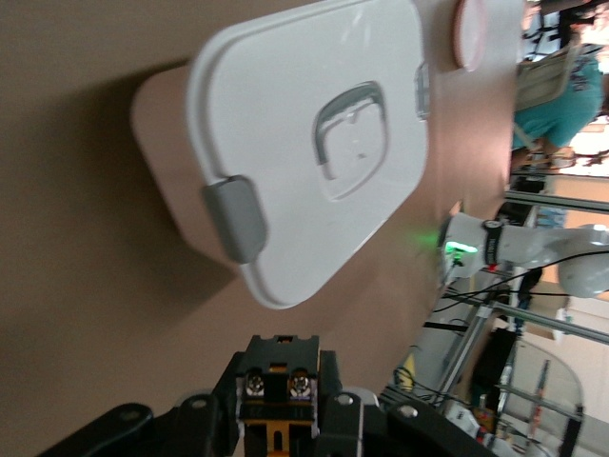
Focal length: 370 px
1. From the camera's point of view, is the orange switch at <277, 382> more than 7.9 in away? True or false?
False
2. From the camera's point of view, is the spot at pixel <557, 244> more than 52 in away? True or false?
False
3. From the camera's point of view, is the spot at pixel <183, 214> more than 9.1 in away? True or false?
True
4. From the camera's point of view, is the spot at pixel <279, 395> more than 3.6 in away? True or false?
True
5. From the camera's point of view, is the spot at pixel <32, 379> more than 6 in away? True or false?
True
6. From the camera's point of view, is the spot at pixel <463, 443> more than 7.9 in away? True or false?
False
